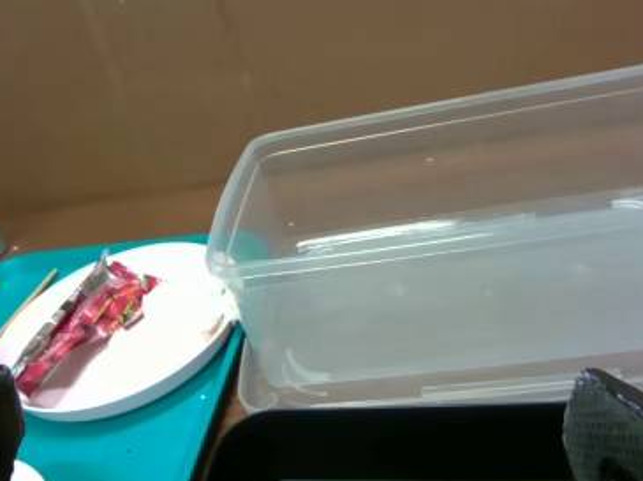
Input: How far away does the pale round plate @ x=113, y=376 sit from the point where this was shot?
Output: 38.6 cm.
Input: The pale round plate @ x=113, y=376 on the left side of the tool?
Output: Yes.
